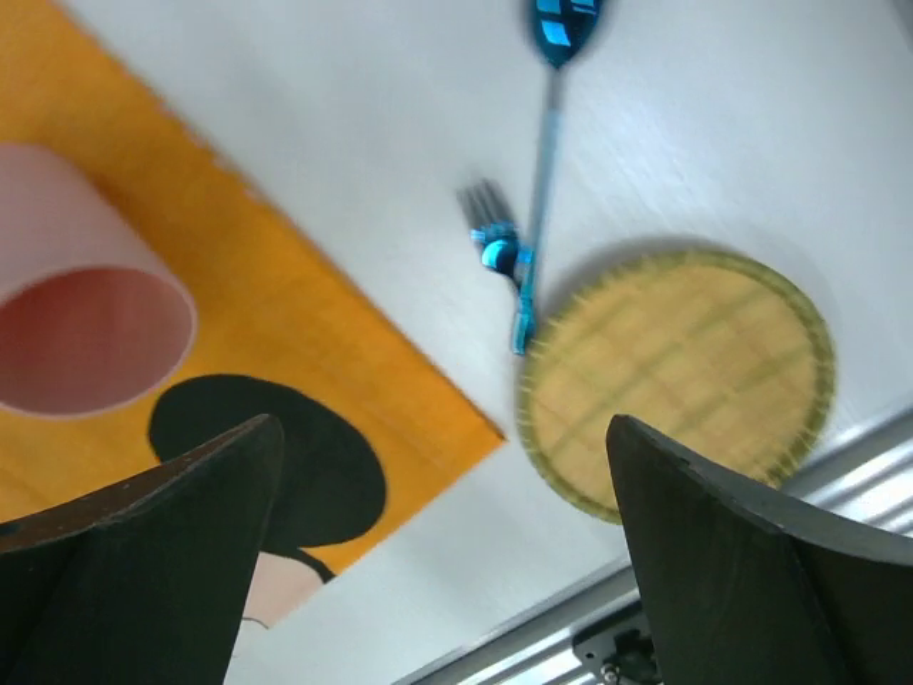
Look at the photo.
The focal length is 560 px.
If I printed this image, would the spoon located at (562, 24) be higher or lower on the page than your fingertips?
Higher.
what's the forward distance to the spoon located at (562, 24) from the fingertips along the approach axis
213 millimetres.
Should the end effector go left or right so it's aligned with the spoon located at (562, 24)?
Right.
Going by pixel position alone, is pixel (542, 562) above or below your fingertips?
Below.
